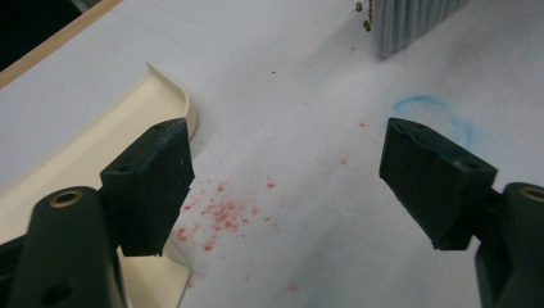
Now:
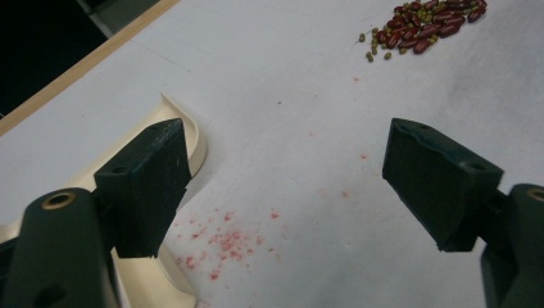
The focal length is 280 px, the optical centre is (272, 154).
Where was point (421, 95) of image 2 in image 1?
[420, 63]
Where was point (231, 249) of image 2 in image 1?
[226, 220]
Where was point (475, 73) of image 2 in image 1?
[474, 41]
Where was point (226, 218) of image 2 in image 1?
[219, 189]
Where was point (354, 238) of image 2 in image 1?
[354, 205]
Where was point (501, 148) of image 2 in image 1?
[501, 114]
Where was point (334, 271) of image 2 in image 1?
[333, 238]
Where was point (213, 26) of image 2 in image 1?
out of view
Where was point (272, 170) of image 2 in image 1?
[267, 139]
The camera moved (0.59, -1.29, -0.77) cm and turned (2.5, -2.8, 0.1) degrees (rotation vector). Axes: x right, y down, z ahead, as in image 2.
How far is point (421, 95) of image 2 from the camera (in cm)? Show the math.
In image 1: (420, 63)
Lens distortion: small
Without the rotation = (420, 63) rotated by (-2.5, 2.8, -0.1) degrees = (436, 74)
Parallax in y = 74 − 95 = -21 px
Pixels from centre = 74 − 154 = -80 px
Depth = (focal length × move down − pixels from centre × move ahead) ÷ parallax = (280 × (-1.29) − (-80) × (-0.77)) ÷ (-21) = (-361.2 − 61.6) ÷ (-21) = -422.8 ÷ (-21) = 20.1 cm
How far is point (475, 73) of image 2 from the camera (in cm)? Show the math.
In image 1: (474, 41)
Lens distortion: small
Without the rotation = (474, 41) rotated by (-2.5, 2.8, -0.1) degrees = (492, 51)
Parallax in y = 51 − 73 = -22 px
Pixels from centre = 51 − 154 = -103 px
Depth = (focal length × move down − pixels from centre × move ahead) ÷ parallax = (280 × (-1.29) − (-103) × (-0.77)) ÷ (-22) = (-361.2 − 79.31) ÷ (-22) = -440.51 ÷ (-22) = 20.0 cm
